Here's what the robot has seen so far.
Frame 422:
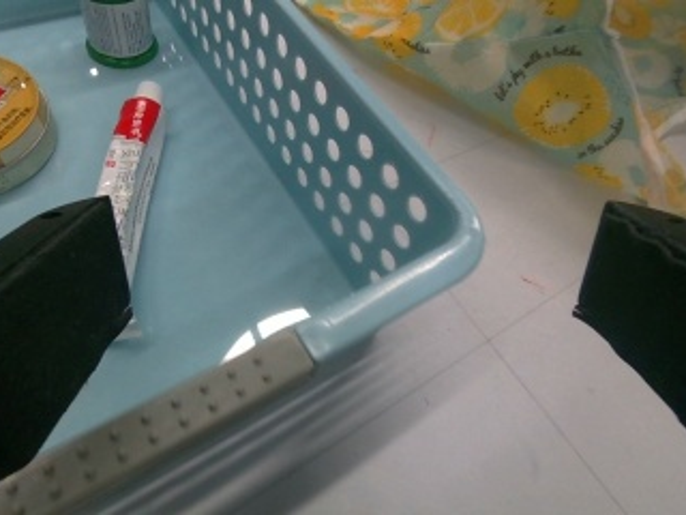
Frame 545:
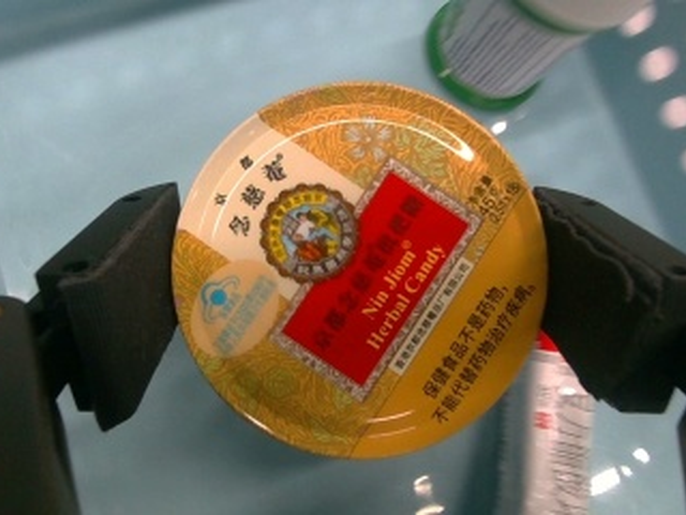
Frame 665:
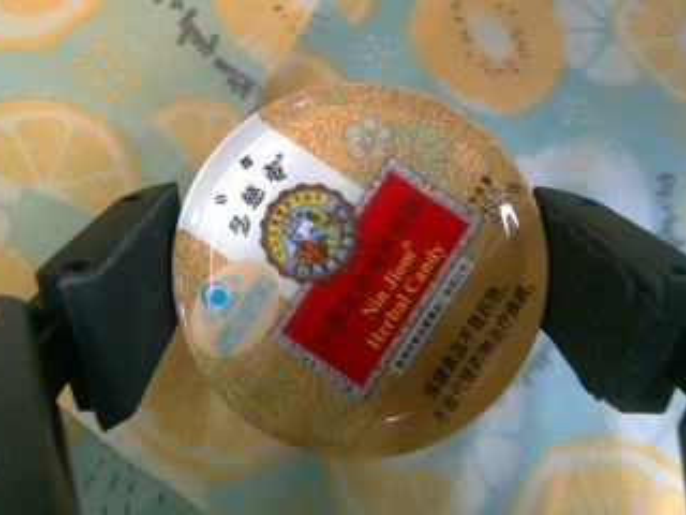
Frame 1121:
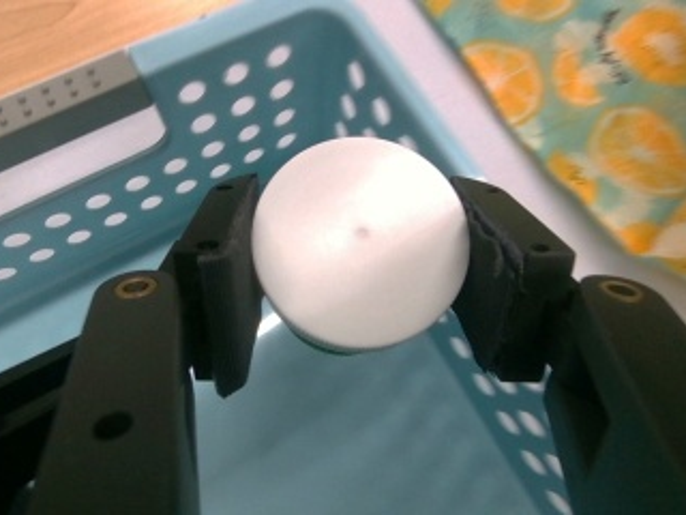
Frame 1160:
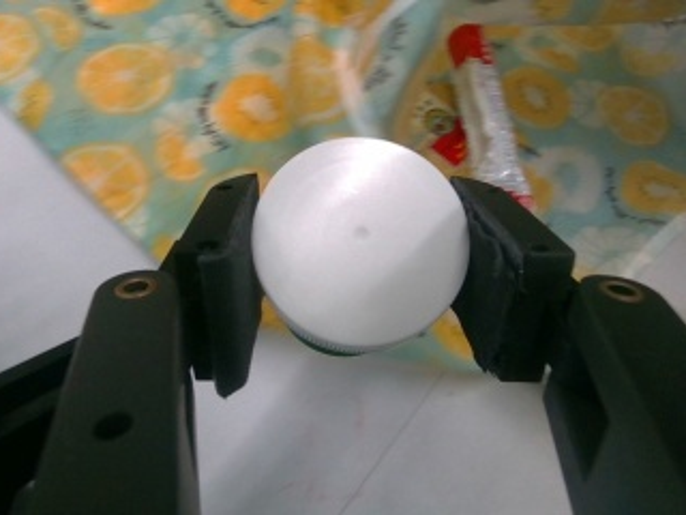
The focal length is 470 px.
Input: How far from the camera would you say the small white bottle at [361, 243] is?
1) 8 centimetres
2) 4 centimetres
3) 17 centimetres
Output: 1
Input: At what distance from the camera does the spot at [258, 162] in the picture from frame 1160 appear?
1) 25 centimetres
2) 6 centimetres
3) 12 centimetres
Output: 1
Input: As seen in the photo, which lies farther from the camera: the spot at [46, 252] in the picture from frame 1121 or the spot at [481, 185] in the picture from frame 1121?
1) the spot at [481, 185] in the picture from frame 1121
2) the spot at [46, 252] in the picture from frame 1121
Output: 2
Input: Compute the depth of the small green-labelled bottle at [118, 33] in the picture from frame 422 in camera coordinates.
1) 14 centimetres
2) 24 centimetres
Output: 2
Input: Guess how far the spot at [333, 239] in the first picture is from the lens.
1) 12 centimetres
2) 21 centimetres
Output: 2
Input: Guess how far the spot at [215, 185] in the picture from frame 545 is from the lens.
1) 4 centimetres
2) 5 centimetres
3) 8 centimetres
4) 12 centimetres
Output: 3
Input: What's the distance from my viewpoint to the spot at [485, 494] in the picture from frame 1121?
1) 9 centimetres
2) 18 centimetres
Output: 2
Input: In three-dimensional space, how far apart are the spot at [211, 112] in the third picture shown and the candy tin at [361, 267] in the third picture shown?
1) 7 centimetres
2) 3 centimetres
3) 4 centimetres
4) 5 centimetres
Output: 1
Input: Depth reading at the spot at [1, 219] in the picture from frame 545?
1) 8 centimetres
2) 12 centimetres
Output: 2
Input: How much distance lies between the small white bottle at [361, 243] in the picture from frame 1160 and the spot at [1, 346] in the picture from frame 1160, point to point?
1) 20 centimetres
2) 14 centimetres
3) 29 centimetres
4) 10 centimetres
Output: 1
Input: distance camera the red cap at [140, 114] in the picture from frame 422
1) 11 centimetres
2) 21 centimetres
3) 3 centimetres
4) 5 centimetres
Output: 2
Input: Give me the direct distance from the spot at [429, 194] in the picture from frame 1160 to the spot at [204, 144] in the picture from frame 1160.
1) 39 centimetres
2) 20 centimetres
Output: 2
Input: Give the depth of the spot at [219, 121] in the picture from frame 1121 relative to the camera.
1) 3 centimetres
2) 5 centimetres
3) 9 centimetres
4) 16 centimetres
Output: 4
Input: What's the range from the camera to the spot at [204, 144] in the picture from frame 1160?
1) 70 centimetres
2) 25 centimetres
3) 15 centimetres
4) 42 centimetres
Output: 2
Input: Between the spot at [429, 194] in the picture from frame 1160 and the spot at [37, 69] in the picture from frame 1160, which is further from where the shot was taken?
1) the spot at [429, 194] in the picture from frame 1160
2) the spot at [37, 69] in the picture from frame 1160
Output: 2
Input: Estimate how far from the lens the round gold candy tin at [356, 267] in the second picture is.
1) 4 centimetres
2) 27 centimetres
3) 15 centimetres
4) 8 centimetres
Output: 4
